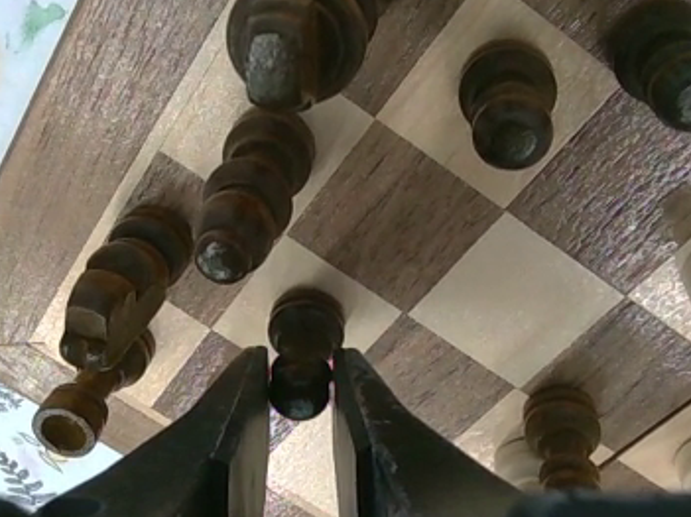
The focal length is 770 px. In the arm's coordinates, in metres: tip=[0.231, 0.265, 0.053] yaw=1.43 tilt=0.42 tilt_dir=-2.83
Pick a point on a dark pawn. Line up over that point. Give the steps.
Dark pawn: pixel (662, 44)
Going straight down, the gripper lands at: (296, 370)
Offset right in the image ≈ 0.055 m
Offset up in the image ≈ 0.064 m
Image right, in the arm's axes = (cos(yaw), sin(yaw)) = (cos(1.43), sin(1.43)) = (0.140, 0.990)
Image up, in the arm's axes = (-sin(yaw), cos(yaw)) = (-0.990, 0.140)
Move = offset right × image right + offset up × image up = 0.055 × (0.140, 0.990) + 0.064 × (-0.990, 0.140) = (-0.056, 0.063) m
Goal = tip + move = (0.231, 0.265) + (-0.056, 0.063) = (0.175, 0.328) m
Length of the move = √((-0.056)² + 0.063²) = 0.084 m
Lined up already (within 0.02 m)? 0.084 ≥ 0.02, so no
